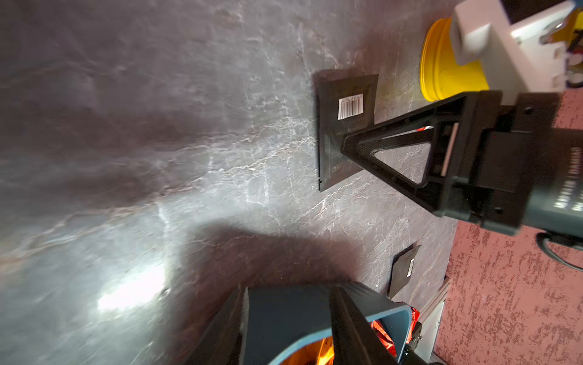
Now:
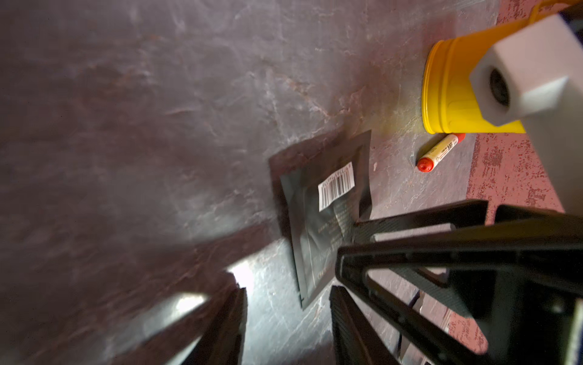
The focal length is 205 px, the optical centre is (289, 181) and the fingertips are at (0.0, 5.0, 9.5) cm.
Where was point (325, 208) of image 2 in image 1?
[342, 119]
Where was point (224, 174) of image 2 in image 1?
[271, 84]
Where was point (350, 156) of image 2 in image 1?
[362, 89]
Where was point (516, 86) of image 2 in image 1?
[463, 30]
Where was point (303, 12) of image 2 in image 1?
out of view
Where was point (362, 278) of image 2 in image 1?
[356, 148]
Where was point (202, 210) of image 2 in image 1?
[258, 102]
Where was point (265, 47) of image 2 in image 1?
[299, 8]
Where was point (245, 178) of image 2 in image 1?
[282, 91]
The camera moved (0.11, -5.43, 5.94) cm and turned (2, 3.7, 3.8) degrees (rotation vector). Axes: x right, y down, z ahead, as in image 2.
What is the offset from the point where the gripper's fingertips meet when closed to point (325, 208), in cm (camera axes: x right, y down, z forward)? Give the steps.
Same point in image 1: (342, 119)
Lens distortion: small, but non-square pixels can throw off triangulation
Depth ~ 12.8 cm
Right of the camera = (x - centre x) * depth / focal length = (325 - 289) * 12.8 / 205 = 2.2 cm
Down from the camera = (y - centre y) * depth / focal length = (208 - 181) * 12.8 / 205 = 1.7 cm
From the fingertips = (right, down, depth) - fingertips = (2.2, 1.7, 12.8) - (0.0, 5.0, 9.5) = (2.2, -3.3, 3.3) cm
Between the fingers? no
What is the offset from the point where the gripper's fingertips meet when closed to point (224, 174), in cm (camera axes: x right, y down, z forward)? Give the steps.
Same point in image 1: (271, 84)
Lens distortion: small, but non-square pixels can throw off triangulation
Depth ~ 8.4 cm
Right of the camera = (x - centre x) * depth / focal length = (224 - 289) * 8.4 / 205 = -2.7 cm
Down from the camera = (y - centre y) * depth / focal length = (174 - 181) * 8.4 / 205 = -0.3 cm
From the fingertips = (right, down, depth) - fingertips = (-2.7, -0.3, 8.4) - (0.0, 5.0, 9.5) = (-2.7, -5.3, -1.1) cm
Between the fingers? no
